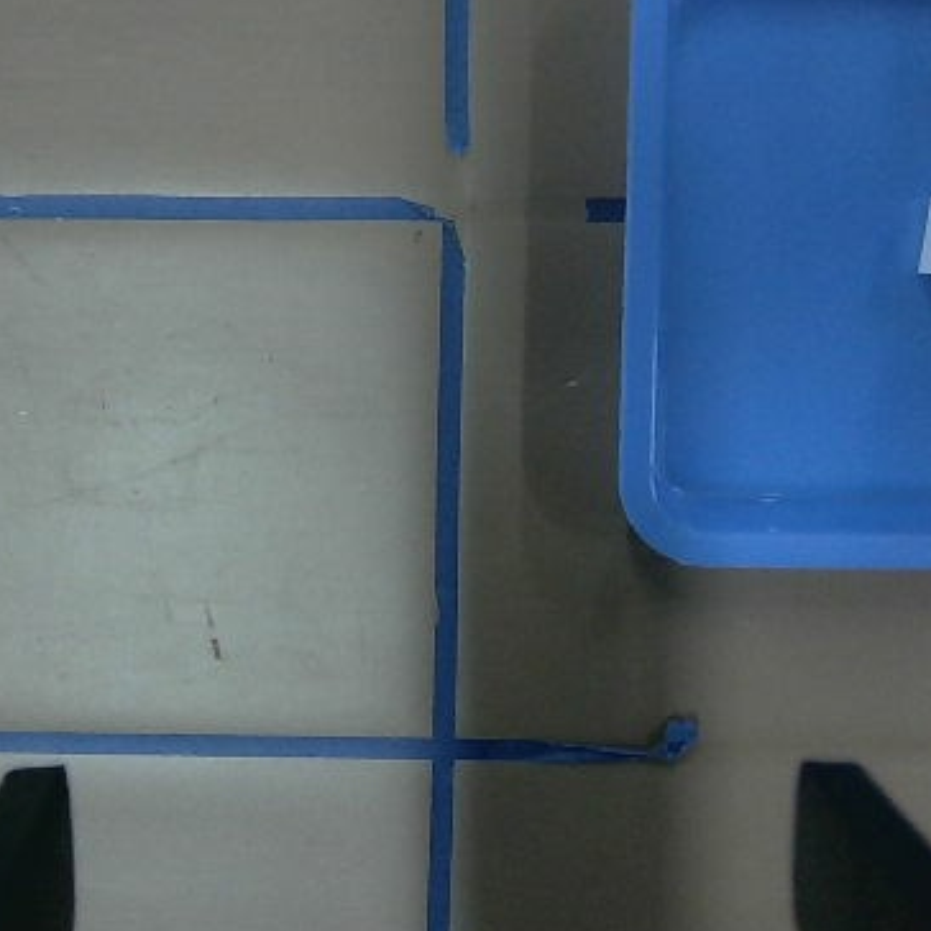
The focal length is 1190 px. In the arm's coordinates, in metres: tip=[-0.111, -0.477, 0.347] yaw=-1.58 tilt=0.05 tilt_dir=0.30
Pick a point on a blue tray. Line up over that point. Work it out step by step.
Blue tray: pixel (847, 60)
Going straight down, the gripper lands at: (395, 432)
Offset right in the picture ≈ 0.191 m
Offset up in the picture ≈ 0.154 m
Picture right, in the arm's axes = (cos(yaw), sin(yaw)) = (cos(-1.58), sin(-1.58)) = (-0.009, -1.000)
Picture up, in the arm's axes = (-sin(yaw), cos(yaw)) = (1.000, -0.009)
Move = offset right × picture right + offset up × picture up = 0.191 × (-0.009, -1.000) + 0.154 × (1.000, -0.009) = (0.152, -0.192) m
New position = tip + move = (-0.111, -0.477) + (0.152, -0.192) = (0.041, -0.669) m
Distance to move = √(0.152² + (-0.192)²) = 0.245 m
Lined up already (within 0.02 m)? 0.245 ≥ 0.02, so no
